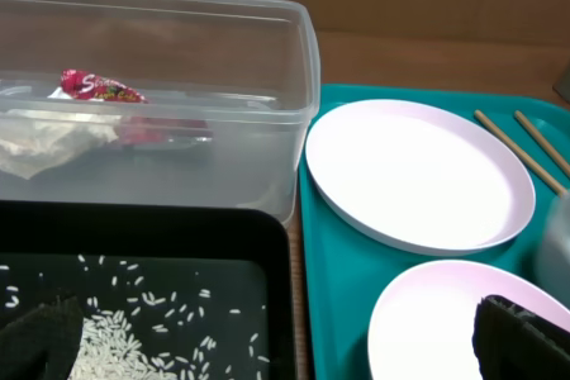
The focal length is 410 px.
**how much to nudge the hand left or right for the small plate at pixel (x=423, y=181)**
12.2 cm right, more or less.

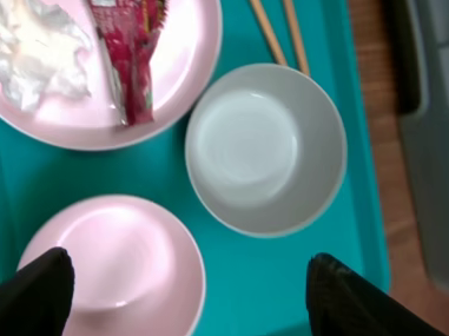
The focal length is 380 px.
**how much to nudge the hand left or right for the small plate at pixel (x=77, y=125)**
8.3 cm left, more or less.

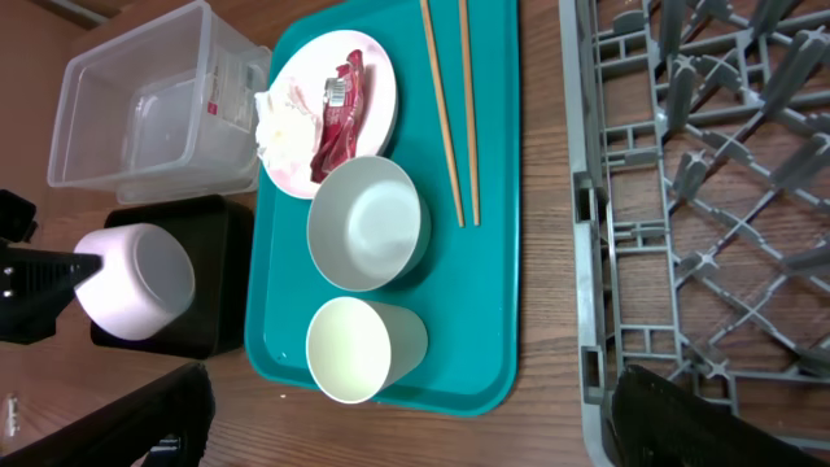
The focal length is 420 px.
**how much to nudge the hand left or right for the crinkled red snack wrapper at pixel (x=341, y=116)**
7.5 cm left, more or less.

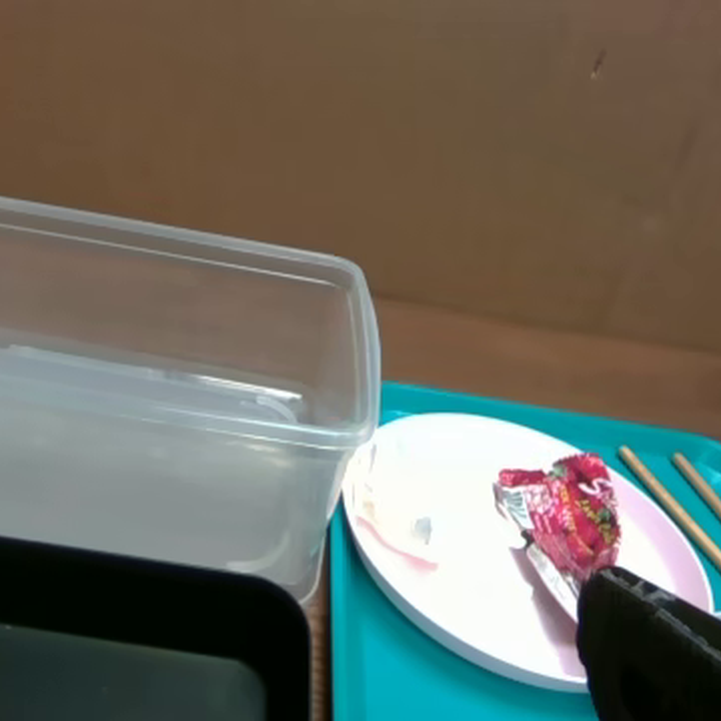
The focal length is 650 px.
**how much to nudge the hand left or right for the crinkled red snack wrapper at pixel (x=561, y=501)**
15.2 cm right, more or less.

